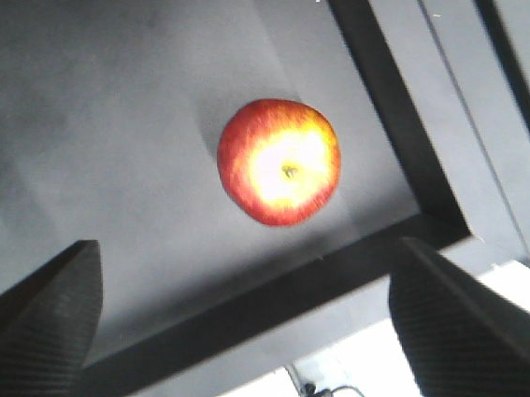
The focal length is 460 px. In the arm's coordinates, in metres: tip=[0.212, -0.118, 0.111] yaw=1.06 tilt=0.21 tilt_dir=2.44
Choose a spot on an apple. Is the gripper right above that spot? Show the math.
Apple: pixel (278, 154)
Spot straight below the gripper: (232, 177)
Gap right in the image ≈ 0.023 m
Gap up in the image ≈ 0.014 m
Image right, in the arm's axes = (cos(yaw), sin(yaw)) = (cos(1.06), sin(1.06)) = (0.489, 0.872)
Image up, in the arm's axes = (-sin(yaw), cos(yaw)) = (-0.872, 0.489)
Move = gap right · image right + gap up · image up = 0.023 · (0.489, 0.872) + 0.014 · (-0.872, 0.489) = (-0.001, 0.027) m
Target = tip + move = (0.212, -0.118) + (-0.001, 0.027) = (0.211, -0.091) m
Distance to move = √((-0.001)² + 0.027²) = 0.027 m
Lined up (within 0.02 m)? 0.027 ≥ 0.02, so no
